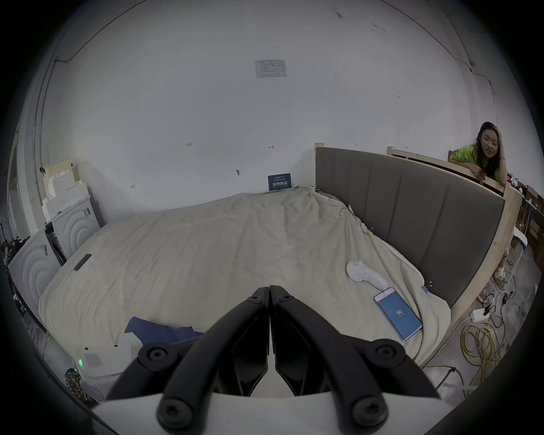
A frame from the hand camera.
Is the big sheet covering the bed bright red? No, it's a pale beige.
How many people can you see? You can see one person, at the right.
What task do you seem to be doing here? Possibly tidying items off a bed.
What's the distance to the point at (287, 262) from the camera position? 50.3 cm
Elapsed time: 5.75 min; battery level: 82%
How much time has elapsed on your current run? 5.75 minutes
